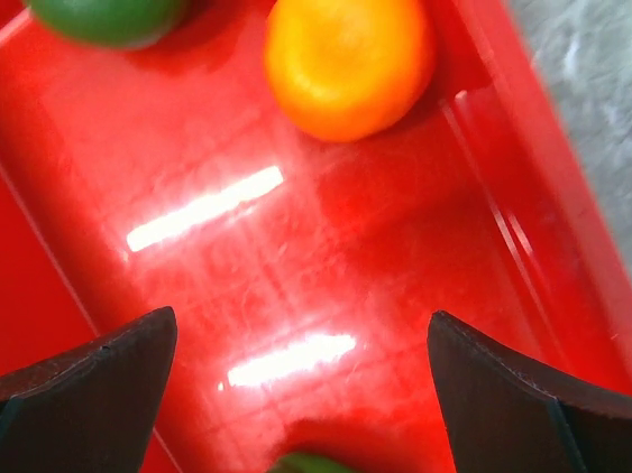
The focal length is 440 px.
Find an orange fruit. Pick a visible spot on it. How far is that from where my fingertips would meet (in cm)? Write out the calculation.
Where the fingertips would meet: pixel (298, 321), depth ≈ 14.9 cm
Orange fruit: pixel (350, 62), depth ≈ 17.5 cm
Forward = object depth - fingertip depth = 17.5 - 14.9 = 2.6 cm
Right of the fingertips ≈ 2.0 cm
Down from the fingertips ≈ -10.0 cm
Straight-line distance = sqrt(forward^2 + right^2 + down^2) = sqrt(2.6^2 + 2.0^2 + (-10.0)^2) = 10.5 cm
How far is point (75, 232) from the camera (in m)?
0.278
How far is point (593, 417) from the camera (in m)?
0.062
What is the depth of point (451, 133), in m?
0.225
